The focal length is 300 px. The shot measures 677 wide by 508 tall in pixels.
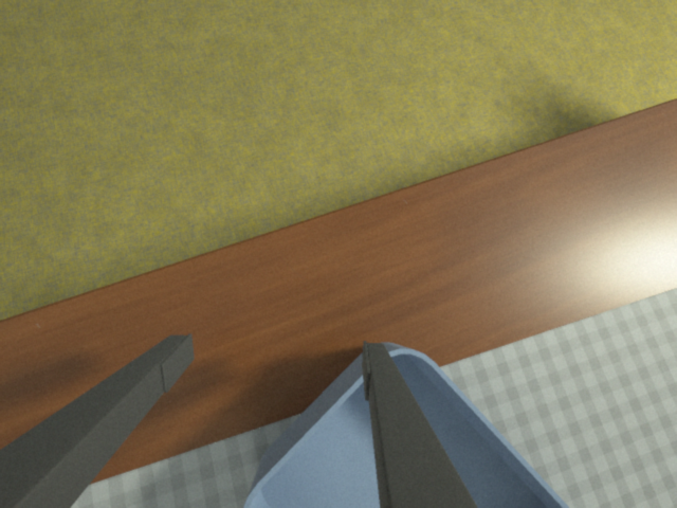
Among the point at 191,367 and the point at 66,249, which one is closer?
the point at 191,367

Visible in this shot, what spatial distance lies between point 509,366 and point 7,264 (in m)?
1.056

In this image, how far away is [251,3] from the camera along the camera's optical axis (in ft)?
3.097

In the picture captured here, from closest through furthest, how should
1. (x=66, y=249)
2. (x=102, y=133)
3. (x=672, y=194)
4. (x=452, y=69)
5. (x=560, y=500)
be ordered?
(x=560, y=500)
(x=672, y=194)
(x=66, y=249)
(x=102, y=133)
(x=452, y=69)

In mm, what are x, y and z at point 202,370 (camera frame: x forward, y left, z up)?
(160, 73, -63)

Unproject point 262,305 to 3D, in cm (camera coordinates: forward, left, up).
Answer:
(16.9, 4.3, -2.9)

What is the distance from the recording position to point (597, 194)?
0.670ft

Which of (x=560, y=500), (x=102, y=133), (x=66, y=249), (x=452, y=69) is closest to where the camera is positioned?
(x=560, y=500)

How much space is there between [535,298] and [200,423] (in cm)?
20.5

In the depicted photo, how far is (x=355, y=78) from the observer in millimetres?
920

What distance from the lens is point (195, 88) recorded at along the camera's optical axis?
86.5 centimetres

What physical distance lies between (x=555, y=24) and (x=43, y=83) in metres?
1.621

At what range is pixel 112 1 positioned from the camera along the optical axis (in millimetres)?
901

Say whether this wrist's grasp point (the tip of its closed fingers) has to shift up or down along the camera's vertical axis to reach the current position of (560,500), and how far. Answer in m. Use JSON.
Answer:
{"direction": "down", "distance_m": 0.065}

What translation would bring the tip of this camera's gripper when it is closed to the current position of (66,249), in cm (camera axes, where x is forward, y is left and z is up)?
(61.5, 65.2, 5.3)

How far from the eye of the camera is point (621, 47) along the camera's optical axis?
1043mm

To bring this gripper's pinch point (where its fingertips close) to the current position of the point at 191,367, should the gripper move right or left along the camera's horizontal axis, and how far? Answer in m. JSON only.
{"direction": "left", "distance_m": 0.053}

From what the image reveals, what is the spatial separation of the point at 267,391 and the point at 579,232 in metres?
0.219

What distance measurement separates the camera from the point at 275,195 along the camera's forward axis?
0.819m

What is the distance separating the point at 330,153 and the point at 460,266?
74.3cm

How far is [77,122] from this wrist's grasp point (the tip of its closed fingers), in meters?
1.049

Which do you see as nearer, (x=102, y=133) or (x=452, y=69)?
(x=102, y=133)

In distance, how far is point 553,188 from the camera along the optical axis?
202mm

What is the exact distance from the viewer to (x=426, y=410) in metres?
0.162

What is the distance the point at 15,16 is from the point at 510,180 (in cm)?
139.6

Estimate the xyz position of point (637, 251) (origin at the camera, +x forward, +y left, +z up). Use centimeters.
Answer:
(19.8, -19.8, 0.2)
